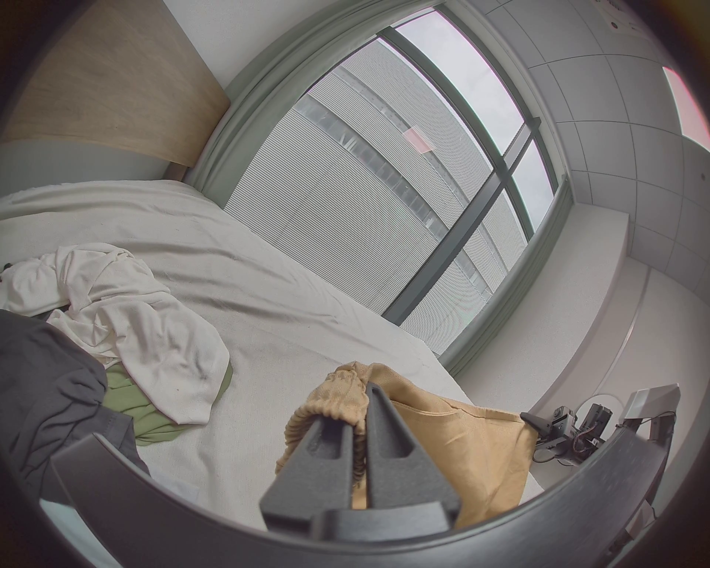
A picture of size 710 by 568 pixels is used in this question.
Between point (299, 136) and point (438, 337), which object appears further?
point (438, 337)

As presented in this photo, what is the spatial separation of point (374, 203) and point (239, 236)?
2.596ft

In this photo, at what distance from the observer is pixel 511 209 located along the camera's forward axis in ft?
4.440

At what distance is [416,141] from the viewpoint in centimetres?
103.4

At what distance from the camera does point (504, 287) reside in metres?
1.480

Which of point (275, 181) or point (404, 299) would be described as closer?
point (275, 181)

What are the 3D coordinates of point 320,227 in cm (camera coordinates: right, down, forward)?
(-19.9, -33.2, 108.6)

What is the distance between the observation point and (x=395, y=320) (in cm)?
136.6

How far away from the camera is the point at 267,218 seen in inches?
38.65

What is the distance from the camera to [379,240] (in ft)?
4.010

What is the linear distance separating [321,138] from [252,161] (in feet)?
1.334

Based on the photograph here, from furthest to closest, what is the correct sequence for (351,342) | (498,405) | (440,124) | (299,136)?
(498,405) > (440,124) > (299,136) > (351,342)

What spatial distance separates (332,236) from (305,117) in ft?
2.367

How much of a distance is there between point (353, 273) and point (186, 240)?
96.2cm

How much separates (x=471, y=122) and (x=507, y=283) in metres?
1.387

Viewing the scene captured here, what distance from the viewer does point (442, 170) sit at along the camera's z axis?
3.792 ft

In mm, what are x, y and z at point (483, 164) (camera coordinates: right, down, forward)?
(1052, -982, 1225)

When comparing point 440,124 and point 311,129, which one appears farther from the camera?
point 440,124

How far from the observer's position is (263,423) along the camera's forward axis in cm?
21.3

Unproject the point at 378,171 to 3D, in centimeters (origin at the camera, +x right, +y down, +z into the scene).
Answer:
(14.3, -68.3, 105.7)

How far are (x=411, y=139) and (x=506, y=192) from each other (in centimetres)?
99.0

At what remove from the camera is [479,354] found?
1645mm

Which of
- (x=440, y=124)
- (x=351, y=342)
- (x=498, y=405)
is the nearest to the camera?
(x=351, y=342)
